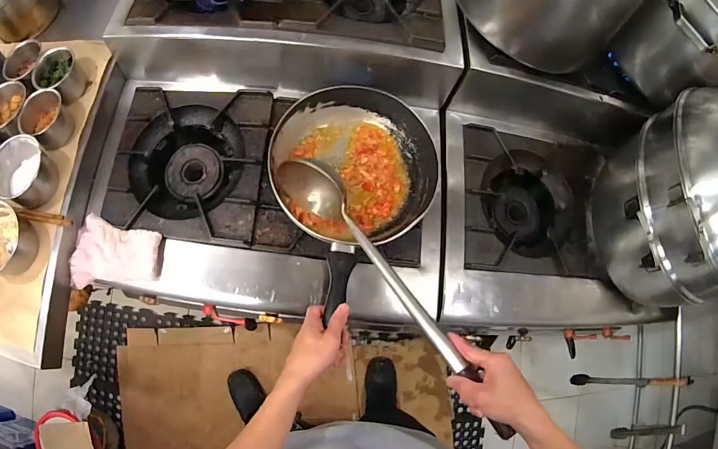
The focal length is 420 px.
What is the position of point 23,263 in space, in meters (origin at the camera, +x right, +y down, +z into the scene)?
(-0.584, 0.081, 0.551)

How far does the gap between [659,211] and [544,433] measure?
437mm

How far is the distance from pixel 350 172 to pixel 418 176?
12.1 cm

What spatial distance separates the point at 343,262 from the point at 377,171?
19.6cm

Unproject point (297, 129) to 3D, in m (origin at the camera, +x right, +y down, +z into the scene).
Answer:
(-0.108, -0.167, 0.714)

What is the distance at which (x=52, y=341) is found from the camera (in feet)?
1.825

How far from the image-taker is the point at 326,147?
0.747 metres

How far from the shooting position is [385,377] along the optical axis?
1348 millimetres

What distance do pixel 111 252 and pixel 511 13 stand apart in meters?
0.835

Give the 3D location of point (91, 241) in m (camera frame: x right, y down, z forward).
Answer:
(-0.474, 0.039, 0.632)

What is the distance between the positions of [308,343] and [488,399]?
23.0 centimetres

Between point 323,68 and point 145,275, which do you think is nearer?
point 145,275

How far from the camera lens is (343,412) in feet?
4.172

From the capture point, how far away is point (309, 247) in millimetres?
709

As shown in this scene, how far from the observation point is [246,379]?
1.261 m

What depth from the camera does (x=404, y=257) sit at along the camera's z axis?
75.0 cm

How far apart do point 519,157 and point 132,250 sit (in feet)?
2.613

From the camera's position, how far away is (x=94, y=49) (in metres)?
0.672

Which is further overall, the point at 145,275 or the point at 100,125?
the point at 100,125

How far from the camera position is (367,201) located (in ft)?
2.393
